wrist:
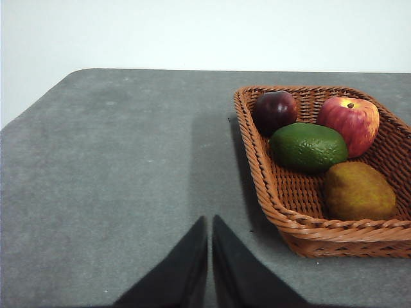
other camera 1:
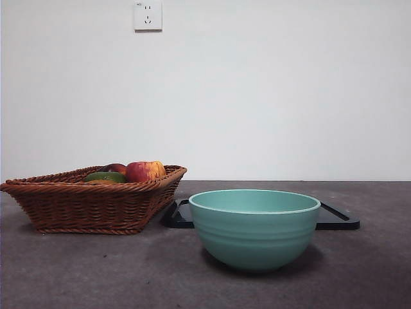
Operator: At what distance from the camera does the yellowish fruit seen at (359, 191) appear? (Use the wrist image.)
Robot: ~25.9 cm
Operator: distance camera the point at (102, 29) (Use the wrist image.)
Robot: ~63.9 cm
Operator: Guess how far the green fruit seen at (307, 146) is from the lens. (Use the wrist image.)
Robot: ~31.7 cm
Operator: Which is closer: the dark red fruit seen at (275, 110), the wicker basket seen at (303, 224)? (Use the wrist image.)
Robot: the wicker basket
